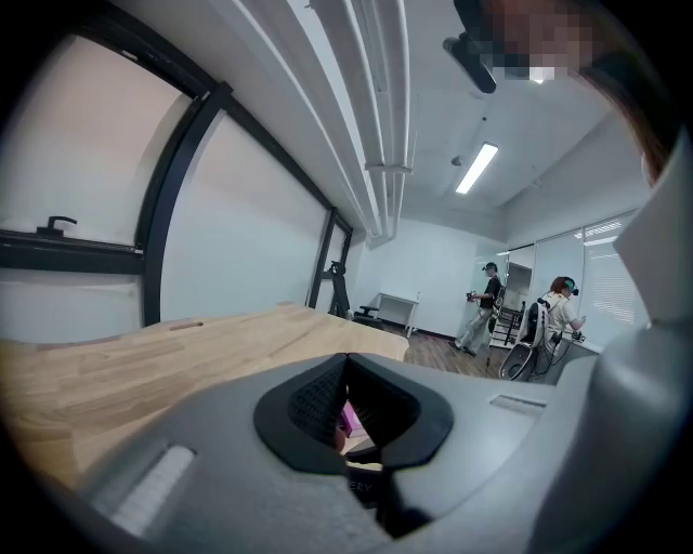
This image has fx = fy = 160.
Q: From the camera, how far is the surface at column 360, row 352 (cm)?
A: Approx. 59.9 centimetres.
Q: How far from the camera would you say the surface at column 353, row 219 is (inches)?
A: Approx. 95.0 inches.
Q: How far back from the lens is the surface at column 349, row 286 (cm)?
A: Approx. 293.7 centimetres.
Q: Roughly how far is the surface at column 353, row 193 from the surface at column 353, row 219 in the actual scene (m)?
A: Approx. 0.576 metres.
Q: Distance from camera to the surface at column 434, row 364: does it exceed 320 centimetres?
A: No.
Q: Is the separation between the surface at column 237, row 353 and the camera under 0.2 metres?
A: No.
